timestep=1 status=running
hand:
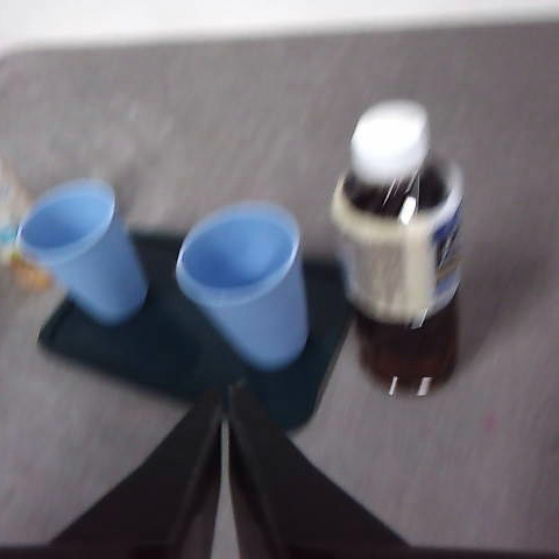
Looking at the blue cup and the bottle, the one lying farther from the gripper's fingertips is the blue cup.
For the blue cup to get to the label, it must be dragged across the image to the right.
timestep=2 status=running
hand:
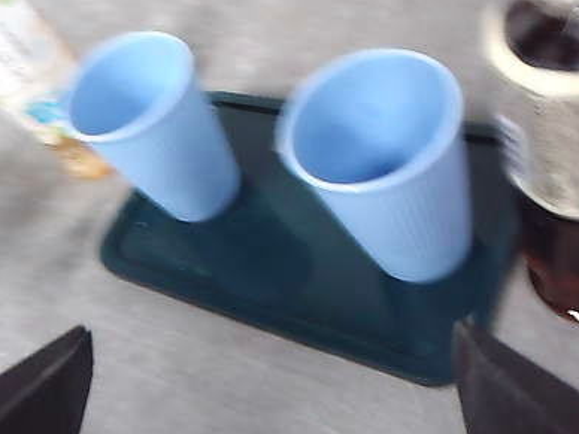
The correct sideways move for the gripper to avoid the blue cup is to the left.
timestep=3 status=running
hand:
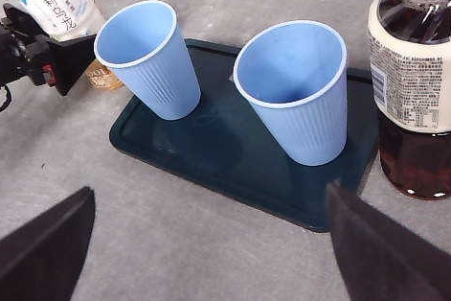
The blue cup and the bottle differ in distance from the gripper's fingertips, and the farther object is the blue cup.
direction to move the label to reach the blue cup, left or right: left
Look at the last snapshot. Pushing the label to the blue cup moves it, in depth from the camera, farther
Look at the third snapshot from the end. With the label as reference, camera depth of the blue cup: farther.
